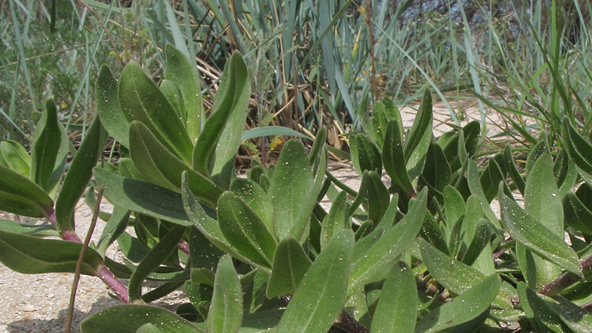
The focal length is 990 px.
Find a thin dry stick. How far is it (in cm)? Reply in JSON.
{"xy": [74, 302], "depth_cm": 45.0}
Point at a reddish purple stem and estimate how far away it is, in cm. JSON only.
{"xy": [101, 269], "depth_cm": 46.0}
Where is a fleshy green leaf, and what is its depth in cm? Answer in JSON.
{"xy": [315, 302], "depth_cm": 36.7}
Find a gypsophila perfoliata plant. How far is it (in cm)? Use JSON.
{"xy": [441, 268], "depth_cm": 41.8}
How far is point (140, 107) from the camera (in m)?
0.398
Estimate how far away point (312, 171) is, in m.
0.425
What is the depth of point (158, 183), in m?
0.409
